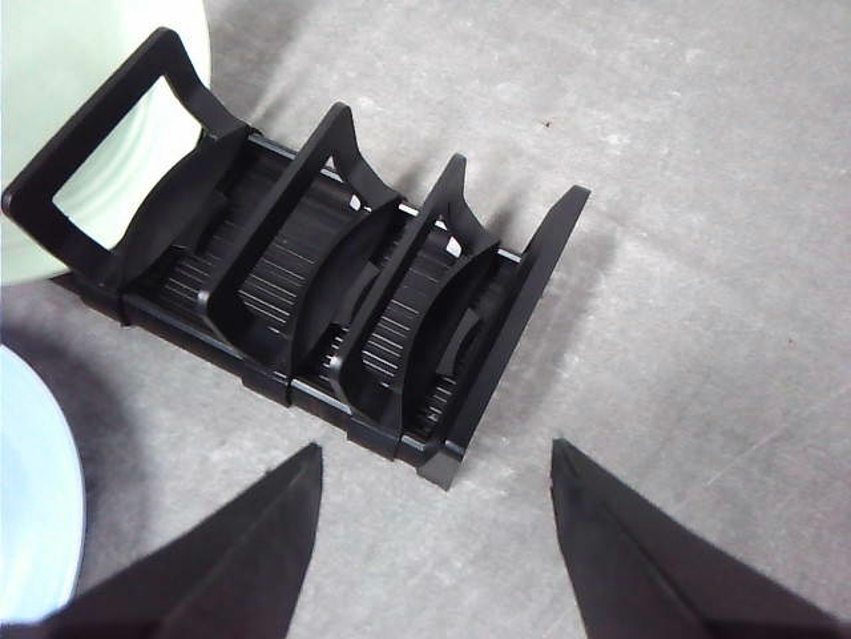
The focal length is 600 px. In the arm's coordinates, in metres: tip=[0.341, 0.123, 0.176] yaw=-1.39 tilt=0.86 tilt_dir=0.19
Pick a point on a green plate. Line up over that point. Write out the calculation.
Green plate: pixel (43, 77)
Where the gripper would land: (438, 551)
Offset right in the image ~ -0.208 m
Offset up in the image ~ 0.226 m
Image right, in the arm's axes = (cos(yaw), sin(yaw)) = (cos(-1.39), sin(-1.39)) = (0.180, -0.984)
Image up, in the arm's axes = (-sin(yaw), cos(yaw)) = (0.984, 0.180)
Move = offset right * image right + offset up * image up = -0.208 * (0.180, -0.984) + 0.226 * (0.984, 0.180) = (0.185, 0.245) m
Goal = tip + move = (0.341, 0.123) + (0.185, 0.245) = (0.526, 0.368) m
Length of the move = sqrt(0.185**2 + 0.245**2) = 0.307 m
Lined up before moving (within 0.02 m)? 0.307 >= 0.02, so no
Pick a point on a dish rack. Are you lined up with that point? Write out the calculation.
Dish rack: pixel (319, 300)
Where the gripper would land: (438, 551)
Offset right in the image ~ -0.052 m
Offset up in the image ~ 0.098 m
Image right, in the arm's axes = (cos(yaw), sin(yaw)) = (cos(-1.39), sin(-1.39)) = (0.180, -0.984)
Image up, in the arm's axes = (-sin(yaw), cos(yaw)) = (0.984, 0.180)
Move = offset right * image right + offset up * image up = -0.052 * (0.180, -0.984) + 0.098 * (0.984, 0.180) = (0.087, 0.069) m
Goal = tip + move = (0.341, 0.123) + (0.087, 0.069) = (0.428, 0.192) m
Length of the move = sqrt(0.087**2 + 0.069**2) = 0.111 m
Lined up (within 0.02 m)? 0.111 >= 0.02, so no
